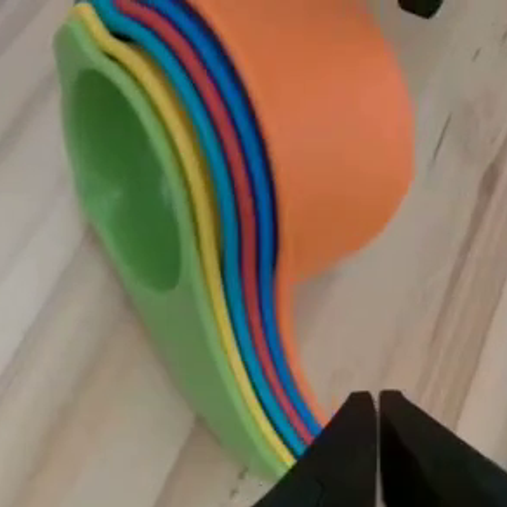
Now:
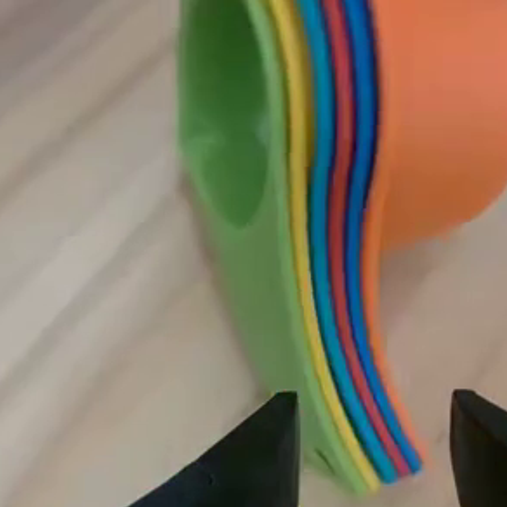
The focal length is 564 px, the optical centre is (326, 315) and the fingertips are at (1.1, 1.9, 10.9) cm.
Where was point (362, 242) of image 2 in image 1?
[274, 298]
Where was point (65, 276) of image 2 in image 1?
out of view
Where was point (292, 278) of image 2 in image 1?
[216, 336]
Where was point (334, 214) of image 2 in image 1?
[247, 283]
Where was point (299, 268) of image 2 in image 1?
[221, 327]
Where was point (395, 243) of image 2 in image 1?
[302, 275]
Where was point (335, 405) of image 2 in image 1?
[262, 420]
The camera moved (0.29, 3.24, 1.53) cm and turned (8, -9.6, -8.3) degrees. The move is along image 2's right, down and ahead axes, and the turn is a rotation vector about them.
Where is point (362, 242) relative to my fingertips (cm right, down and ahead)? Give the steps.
Same point in image 1: (274, 298)
Lens distortion: small
Without the rotation = (274, 298) rotated by (-8, 9.6, 8.3) degrees = (366, 376)
Parallax in y = 376 − 242 = 134 px
Pixels from centre = 376 − 315 = 61 px
Depth = (focal length × move down − pixels from centre × move ahead) ÷ parallax = (564 × 3.24 − 61 × 1.53) ÷ 134 = (1827.36 − 93.33) ÷ 134 = 1734.03 ÷ 134 = 12.9 cm
Right of the camera = (x − centre x) × depth ÷ focal length = (362 − 326) × 12.9 ÷ 564 = 0.8 cm
Down from the camera = (y − centre y) × depth ÷ focal length = (242 − 315) × 12.9 ÷ 564 = -1.7 cm
Offset = (right, down, depth) − fingertips = (0.8, -1.7, 12.9) − (1.1, 1.9, 10.9) = (-0.3, -3.6, 2.0) cm
Between the fingers? no
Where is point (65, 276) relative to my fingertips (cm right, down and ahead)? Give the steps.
Same point in image 1: out of view, so can't triangulate
Depth ≈ 16.0 cm
Right of the camera = (x − centre x) × depth ÷ focal length = (65 − 326) × 16.0 ÷ 564 = -7.4 cm
Down from the camera = (y − centre y) × depth ÷ focal length = (276 − 315) × 16.0 ÷ 564 = -1.1 cm
Offset = (right, down, depth) − fingertips = (-7.4, -1.1, 16.0) − (1.1, 1.9, 10.9) = (-8.5, -3.0, 5.1) cm
Between the fingers? no
